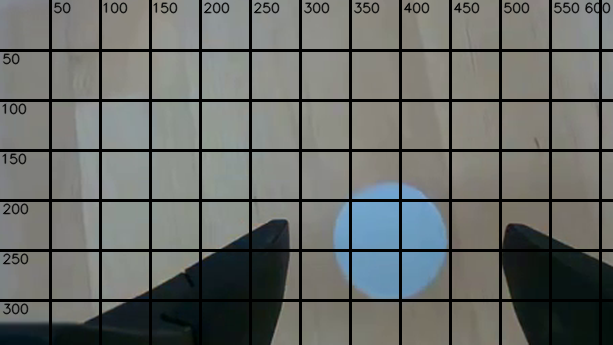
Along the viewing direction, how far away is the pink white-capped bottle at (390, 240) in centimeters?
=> 9.7 cm
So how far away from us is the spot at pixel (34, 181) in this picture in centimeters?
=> 18.7 cm
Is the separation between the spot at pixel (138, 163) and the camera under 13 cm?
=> no
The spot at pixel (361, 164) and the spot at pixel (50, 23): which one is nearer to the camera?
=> the spot at pixel (361, 164)
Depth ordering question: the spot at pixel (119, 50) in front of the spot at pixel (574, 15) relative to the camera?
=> no
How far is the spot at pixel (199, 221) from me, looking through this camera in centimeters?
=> 17.2 cm
